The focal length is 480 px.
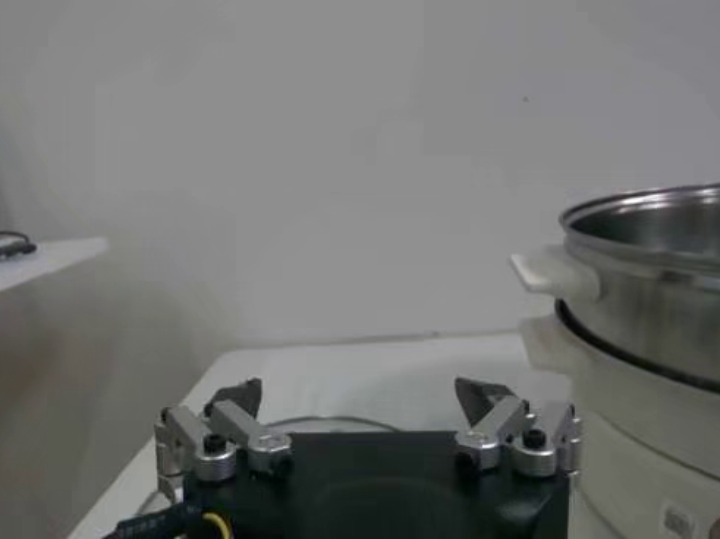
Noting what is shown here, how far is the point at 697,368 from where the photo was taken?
263mm

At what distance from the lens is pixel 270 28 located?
25.39 inches

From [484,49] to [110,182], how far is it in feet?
1.876

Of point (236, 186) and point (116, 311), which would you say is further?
point (116, 311)

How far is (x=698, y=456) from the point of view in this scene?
0.915ft

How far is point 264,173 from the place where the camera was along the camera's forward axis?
69.6 cm

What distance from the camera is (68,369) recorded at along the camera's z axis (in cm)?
81.3

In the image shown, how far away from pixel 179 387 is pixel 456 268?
500mm

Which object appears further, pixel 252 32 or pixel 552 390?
pixel 252 32

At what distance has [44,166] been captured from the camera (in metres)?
0.726

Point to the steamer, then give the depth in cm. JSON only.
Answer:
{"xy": [689, 287], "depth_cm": 25.7}

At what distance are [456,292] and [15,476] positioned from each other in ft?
2.972

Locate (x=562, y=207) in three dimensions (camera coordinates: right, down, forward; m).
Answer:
(0.273, -0.084, 0.666)

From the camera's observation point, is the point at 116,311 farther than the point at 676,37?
Yes

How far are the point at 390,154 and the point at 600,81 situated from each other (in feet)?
0.908

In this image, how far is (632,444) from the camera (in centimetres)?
31.8

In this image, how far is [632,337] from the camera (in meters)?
0.295

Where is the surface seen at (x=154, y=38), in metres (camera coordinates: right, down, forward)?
(-0.290, -0.326, 0.663)
